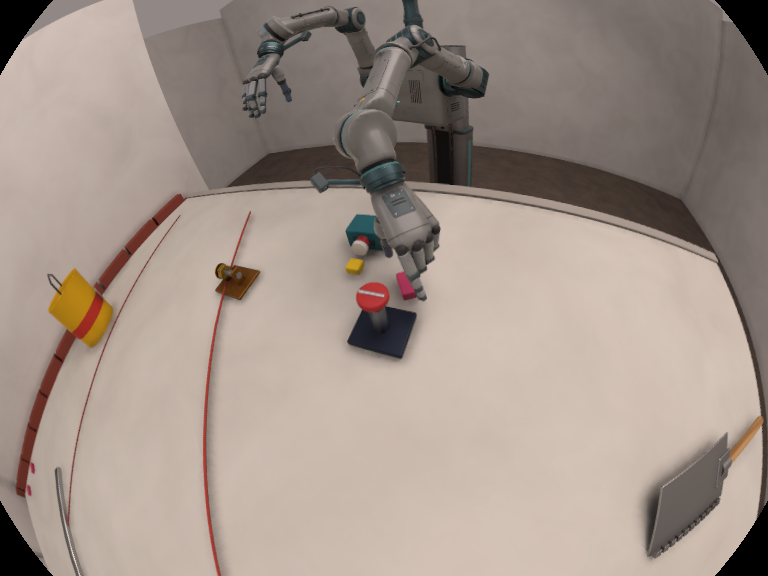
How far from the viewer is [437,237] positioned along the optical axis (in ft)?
1.188

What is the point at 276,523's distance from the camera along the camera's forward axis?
238mm

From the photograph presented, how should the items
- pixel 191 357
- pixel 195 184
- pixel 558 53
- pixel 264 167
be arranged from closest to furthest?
pixel 191 357
pixel 195 184
pixel 558 53
pixel 264 167

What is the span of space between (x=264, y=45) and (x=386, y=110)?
400 millimetres

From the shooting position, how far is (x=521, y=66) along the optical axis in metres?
1.668

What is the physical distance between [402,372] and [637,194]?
3164mm

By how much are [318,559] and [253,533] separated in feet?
0.336

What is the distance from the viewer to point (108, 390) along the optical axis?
393 mm

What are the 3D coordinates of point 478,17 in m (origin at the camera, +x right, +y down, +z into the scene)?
(0.881, -2.520, 1.417)

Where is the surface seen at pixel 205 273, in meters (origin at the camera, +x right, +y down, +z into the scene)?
(-0.481, -0.039, 0.600)

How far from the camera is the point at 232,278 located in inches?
21.58

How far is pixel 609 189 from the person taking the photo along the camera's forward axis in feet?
5.956

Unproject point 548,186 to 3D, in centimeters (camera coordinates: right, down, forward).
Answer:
(145.2, -89.6, 190.5)

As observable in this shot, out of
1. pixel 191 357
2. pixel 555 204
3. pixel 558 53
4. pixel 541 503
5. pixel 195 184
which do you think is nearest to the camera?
pixel 541 503

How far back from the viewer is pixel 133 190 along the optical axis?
2.866 feet

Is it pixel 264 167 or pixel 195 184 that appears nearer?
pixel 195 184

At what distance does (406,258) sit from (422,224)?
5.0 centimetres

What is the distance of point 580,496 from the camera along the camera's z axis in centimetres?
19.9

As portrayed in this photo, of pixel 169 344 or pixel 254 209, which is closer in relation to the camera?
pixel 169 344

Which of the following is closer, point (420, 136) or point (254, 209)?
point (254, 209)

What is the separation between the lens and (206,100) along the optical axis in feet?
7.361

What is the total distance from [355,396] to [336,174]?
2.557 metres

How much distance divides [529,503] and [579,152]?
10.531ft
